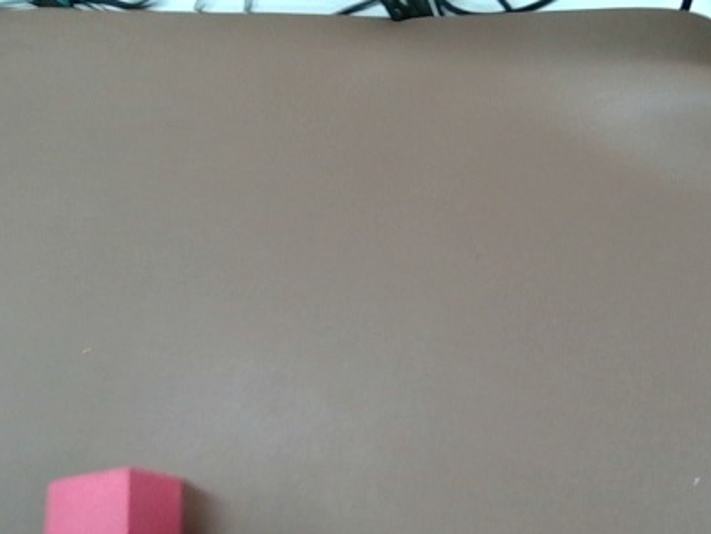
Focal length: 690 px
point x=206, y=417 range from camera - 477 mm
depth to point x=324, y=41 - 574 mm
point x=208, y=13 observed depth - 634 mm
measured depth of point x=233, y=429 - 466 mm
point x=565, y=125 camera depth - 472 mm
camera-to-point x=401, y=533 distance - 402 mm
camera range to point x=386, y=488 - 416 mm
